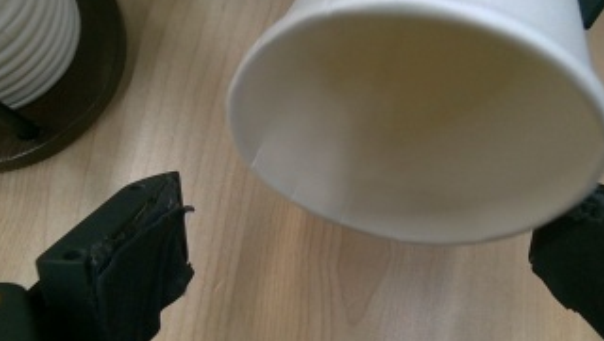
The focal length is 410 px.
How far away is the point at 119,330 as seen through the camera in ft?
0.220

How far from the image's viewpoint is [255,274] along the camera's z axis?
166mm

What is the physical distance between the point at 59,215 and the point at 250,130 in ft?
0.385

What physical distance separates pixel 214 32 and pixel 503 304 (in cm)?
17.8

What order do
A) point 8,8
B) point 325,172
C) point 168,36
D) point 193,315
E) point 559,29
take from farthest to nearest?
point 168,36, point 193,315, point 8,8, point 325,172, point 559,29

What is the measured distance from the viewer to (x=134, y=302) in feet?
0.236

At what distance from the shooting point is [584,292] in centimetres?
7.5

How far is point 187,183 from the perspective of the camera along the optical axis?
172 millimetres

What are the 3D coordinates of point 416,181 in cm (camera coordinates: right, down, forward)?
(2.5, 0.3, 9.0)

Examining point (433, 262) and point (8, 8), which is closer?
point (8, 8)

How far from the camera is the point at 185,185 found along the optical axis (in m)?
0.171

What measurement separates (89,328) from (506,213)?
0.256 ft

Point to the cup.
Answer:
(427,102)

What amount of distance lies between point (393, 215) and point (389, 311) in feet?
0.299

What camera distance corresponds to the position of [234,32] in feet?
0.624

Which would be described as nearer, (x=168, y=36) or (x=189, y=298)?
(x=189, y=298)

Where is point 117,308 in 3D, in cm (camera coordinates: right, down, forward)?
(-3.0, 2.3, 6.7)

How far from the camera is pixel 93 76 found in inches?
6.55
